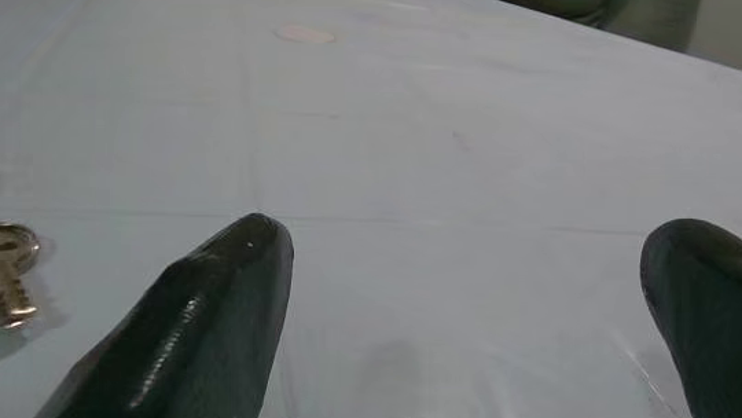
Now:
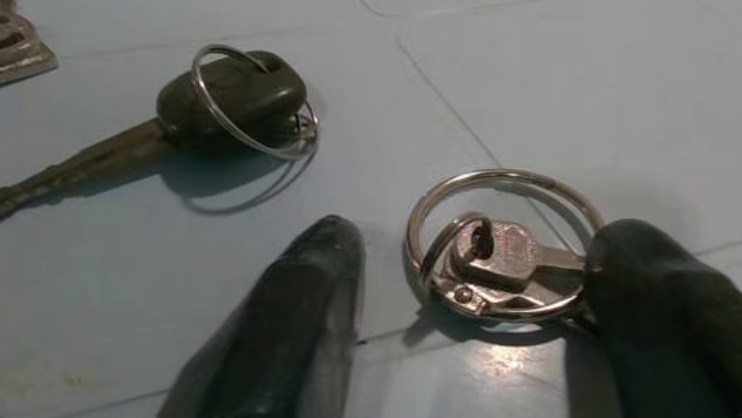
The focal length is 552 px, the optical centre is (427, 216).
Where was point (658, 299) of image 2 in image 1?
on the gripper
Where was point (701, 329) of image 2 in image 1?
on the gripper
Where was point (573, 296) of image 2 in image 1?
out of view
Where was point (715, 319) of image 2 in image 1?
on the gripper
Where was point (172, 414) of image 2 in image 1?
on the gripper
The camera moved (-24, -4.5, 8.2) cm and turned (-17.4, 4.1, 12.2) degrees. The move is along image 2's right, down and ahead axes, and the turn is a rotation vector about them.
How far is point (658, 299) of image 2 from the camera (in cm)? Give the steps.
In image 1: it moves with the camera, so can't triangulate
Depth by eye ~ 7.5 cm
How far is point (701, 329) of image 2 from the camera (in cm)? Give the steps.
In image 1: it moves with the camera, so can't triangulate
Depth by eye ~ 6.6 cm
